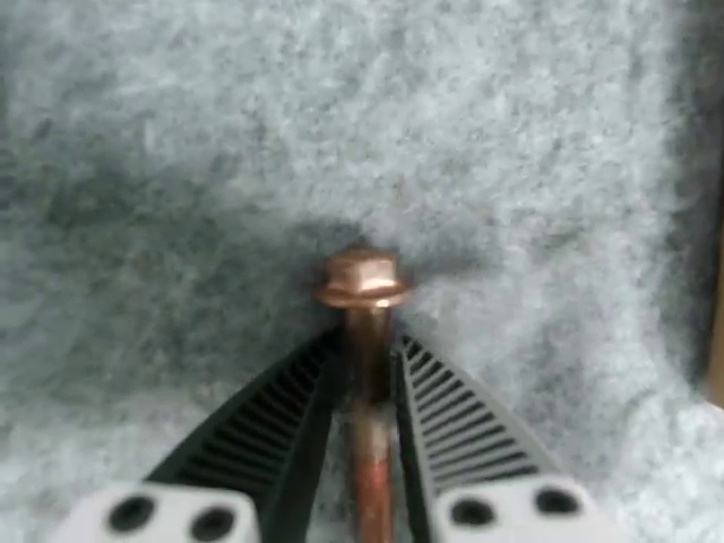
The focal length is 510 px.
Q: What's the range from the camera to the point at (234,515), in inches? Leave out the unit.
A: 2.9
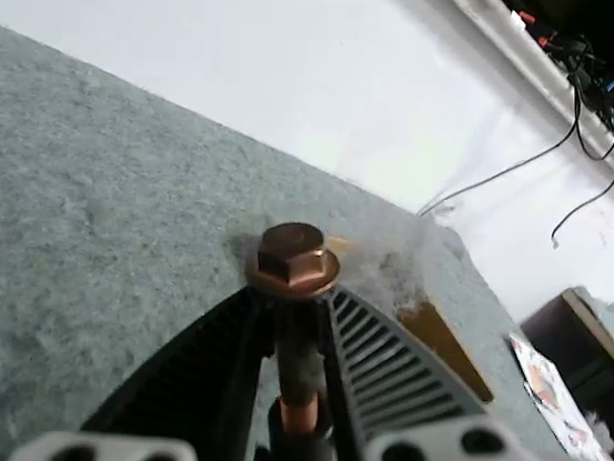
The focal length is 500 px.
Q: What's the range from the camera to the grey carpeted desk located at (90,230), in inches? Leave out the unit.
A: 11.3
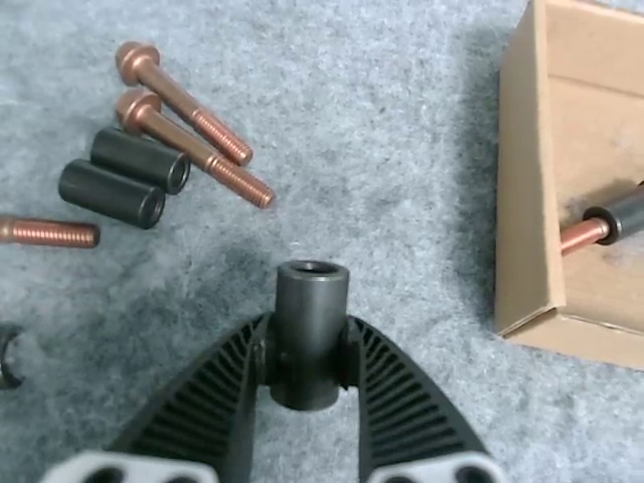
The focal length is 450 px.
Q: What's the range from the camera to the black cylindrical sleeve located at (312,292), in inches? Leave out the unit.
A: 4.6
